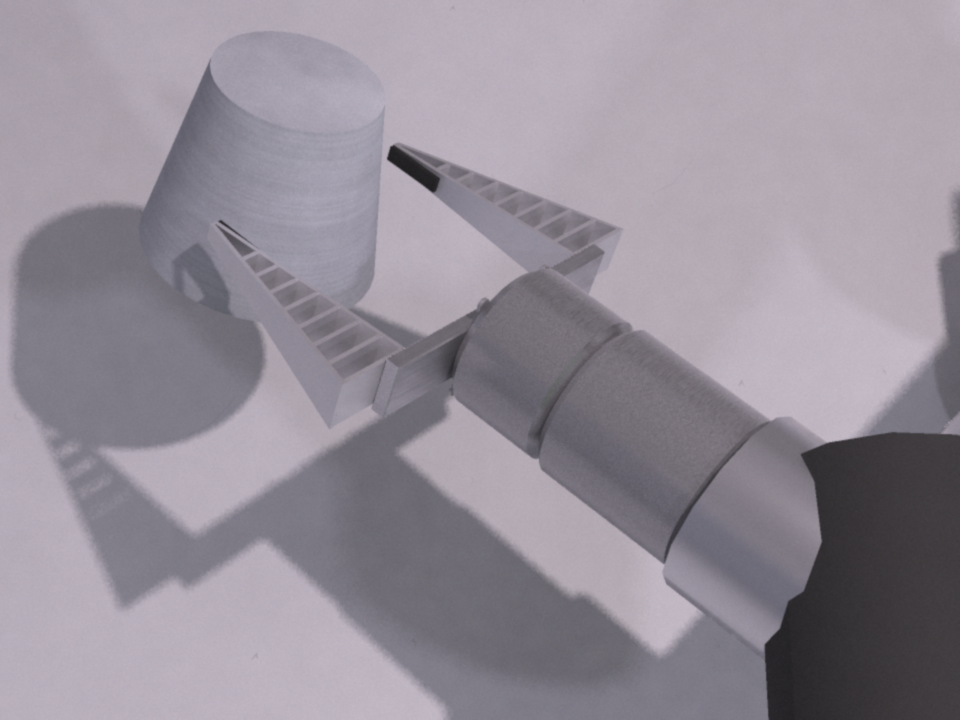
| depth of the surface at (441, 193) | 716 millimeters |
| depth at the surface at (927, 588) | 556 millimeters |
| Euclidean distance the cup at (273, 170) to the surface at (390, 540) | 212 millimeters |
